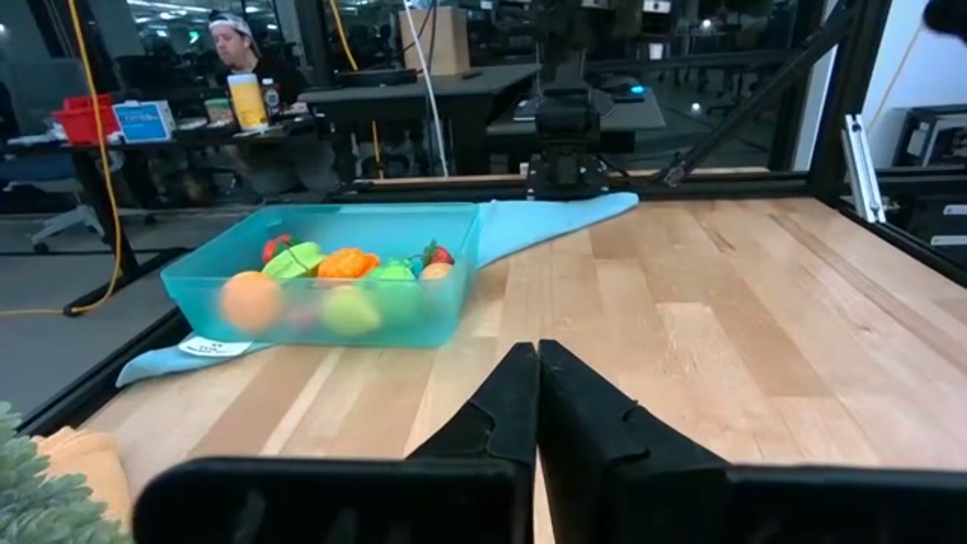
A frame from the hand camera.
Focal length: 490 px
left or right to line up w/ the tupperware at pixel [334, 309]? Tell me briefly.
Left, no doubt.
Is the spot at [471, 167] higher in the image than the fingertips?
Yes.
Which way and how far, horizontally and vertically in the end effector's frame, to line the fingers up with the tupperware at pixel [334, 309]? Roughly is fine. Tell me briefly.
Move 134 millimetres left and 103 millimetres down.
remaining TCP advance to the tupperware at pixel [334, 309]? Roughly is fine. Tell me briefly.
Roughly 263 millimetres ahead of the tips.
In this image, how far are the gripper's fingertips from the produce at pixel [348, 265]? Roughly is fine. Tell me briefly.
It measures 381 millimetres.
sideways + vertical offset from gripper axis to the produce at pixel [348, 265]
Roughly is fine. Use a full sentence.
It's 143 millimetres left and 92 millimetres down in the gripper's frame.
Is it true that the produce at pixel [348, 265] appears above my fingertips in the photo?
Yes.
